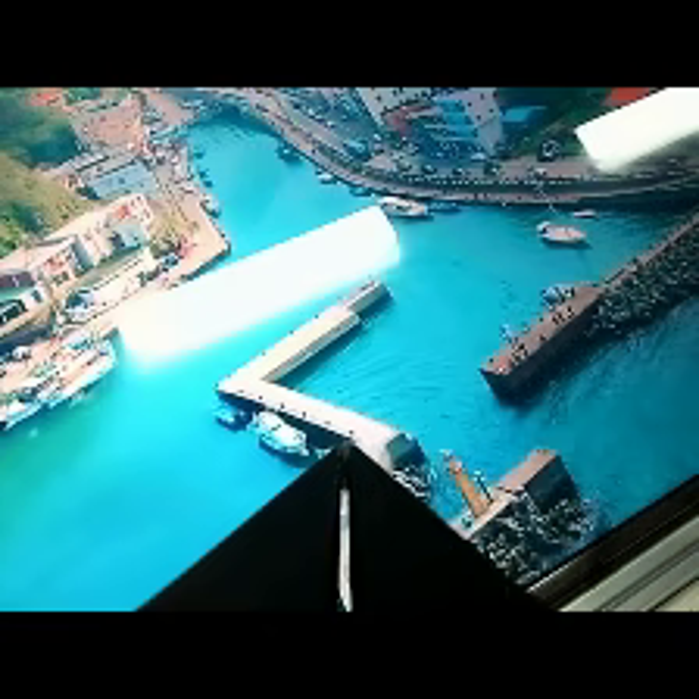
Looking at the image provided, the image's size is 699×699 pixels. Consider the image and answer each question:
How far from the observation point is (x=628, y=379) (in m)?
0.644

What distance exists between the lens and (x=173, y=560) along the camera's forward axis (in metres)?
0.541

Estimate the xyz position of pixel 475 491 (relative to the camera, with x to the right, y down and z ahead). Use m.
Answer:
(0.118, 0.102, 0.592)

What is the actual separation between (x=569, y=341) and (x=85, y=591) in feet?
1.429

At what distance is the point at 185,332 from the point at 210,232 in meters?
0.092

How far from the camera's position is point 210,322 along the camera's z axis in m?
0.604

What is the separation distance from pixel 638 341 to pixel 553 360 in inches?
3.29

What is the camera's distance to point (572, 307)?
2.158 feet

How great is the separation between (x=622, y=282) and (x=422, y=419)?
23.4cm

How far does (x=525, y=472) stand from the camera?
1.979ft

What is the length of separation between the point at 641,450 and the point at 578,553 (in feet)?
0.344

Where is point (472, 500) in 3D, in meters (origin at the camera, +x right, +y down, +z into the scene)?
(0.115, 0.109, 0.589)

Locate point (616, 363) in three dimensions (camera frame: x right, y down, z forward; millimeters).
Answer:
(250, 1, 647)

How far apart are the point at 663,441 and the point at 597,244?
0.185 meters

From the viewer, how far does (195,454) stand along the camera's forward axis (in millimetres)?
569

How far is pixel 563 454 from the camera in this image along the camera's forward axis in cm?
61.4

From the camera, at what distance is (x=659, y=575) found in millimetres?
602

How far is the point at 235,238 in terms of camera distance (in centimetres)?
62.9
